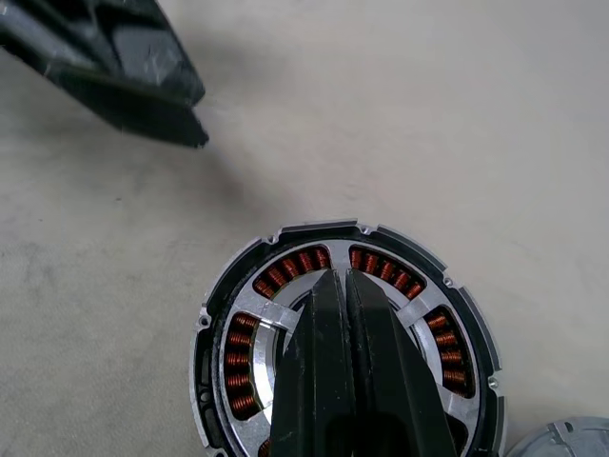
Does the spoked rotor at (249, 347) lie farther from the camera than pixel (295, 42)? Reply YES or NO. NO.
Say the depth of pixel (402, 401). Tell me briefly. Looks like 0.060 m.
Is pixel (19, 344) less than 0.2 m out from the lens? Reply YES or NO. YES.
how far is it the spoked rotor at (249, 347) to pixel (258, 217)
Tell me briefly. Best guess: 0.065 m.
